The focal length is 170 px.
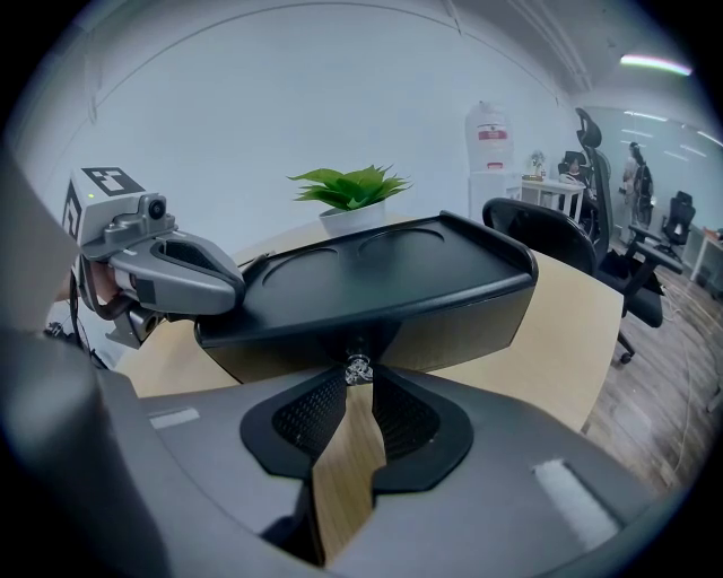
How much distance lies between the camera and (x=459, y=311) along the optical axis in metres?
0.09

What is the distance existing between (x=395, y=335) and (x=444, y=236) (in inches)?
4.27

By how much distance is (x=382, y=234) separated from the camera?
0.624ft

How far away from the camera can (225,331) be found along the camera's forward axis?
3.99 inches

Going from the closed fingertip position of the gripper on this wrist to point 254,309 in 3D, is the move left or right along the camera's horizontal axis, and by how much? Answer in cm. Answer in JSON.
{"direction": "left", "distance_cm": 7.6}

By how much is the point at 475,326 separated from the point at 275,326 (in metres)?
0.13

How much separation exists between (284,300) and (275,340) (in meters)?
0.03

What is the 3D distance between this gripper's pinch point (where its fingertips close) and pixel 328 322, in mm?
36

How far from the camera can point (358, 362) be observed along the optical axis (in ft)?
0.36

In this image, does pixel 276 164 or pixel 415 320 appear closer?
pixel 415 320

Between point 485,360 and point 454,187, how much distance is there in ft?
4.24

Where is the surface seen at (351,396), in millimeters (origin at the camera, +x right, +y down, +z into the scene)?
(-9, 90, 121)

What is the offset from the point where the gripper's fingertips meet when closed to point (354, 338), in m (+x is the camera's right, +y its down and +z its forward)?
(0.001, -0.017, 0.004)

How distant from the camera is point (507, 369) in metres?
0.10

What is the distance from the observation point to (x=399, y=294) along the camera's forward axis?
99 mm

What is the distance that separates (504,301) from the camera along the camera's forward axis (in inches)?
3.39

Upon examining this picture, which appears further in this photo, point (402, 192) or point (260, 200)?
point (402, 192)

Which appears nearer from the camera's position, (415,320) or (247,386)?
(247,386)

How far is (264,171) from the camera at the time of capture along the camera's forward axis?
65.7 centimetres

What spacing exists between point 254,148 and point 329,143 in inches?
14.11

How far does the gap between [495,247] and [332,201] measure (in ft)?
0.66

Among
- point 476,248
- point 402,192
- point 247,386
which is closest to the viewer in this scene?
point 247,386

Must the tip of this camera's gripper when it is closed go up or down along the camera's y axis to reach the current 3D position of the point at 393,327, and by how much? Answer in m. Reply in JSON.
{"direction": "up", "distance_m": 0.029}

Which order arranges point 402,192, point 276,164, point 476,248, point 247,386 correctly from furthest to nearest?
1. point 402,192
2. point 276,164
3. point 476,248
4. point 247,386

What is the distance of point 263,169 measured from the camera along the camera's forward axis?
0.65m

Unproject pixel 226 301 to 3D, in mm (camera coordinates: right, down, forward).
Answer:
(-95, 13, 101)

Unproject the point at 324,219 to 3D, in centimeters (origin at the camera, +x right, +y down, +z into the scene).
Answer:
(-5.3, -9.1, 22.9)
